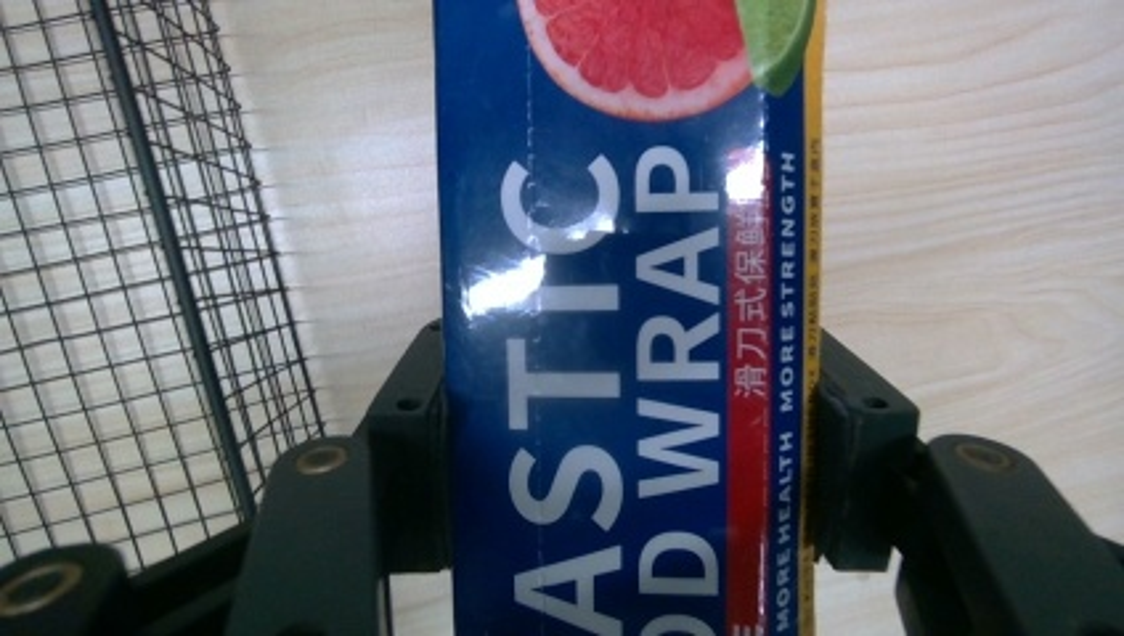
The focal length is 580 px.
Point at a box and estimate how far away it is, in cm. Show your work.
Location: (624, 329)
Opposite edges: (444, 318), (799, 318)
Span in the image = 799 - 444 = 355 px
True span ~ 4.5 cm
Depth = focal length * true span / span in the image = 580 * 4.5 / 355 = 7.4 cm
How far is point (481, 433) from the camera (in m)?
0.074
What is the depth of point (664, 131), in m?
0.070
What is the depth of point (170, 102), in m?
0.198
